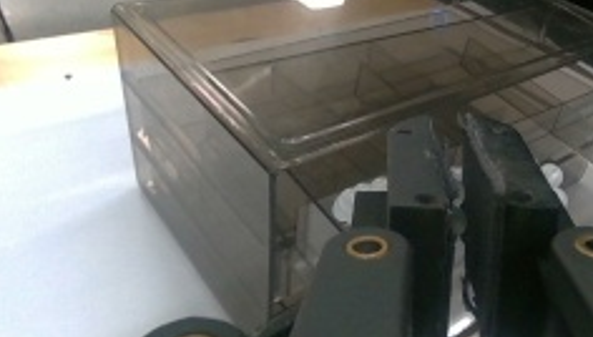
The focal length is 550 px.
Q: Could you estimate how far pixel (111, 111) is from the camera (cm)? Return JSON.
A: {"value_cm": 37.0}
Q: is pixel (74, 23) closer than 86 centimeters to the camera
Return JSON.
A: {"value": false}
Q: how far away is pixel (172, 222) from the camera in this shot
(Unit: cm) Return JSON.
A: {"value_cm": 27.4}
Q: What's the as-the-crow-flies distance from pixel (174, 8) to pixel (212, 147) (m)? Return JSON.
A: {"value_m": 0.086}
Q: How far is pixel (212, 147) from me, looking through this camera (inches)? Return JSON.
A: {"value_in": 7.7}
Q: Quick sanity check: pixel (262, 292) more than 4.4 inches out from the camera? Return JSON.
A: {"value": true}
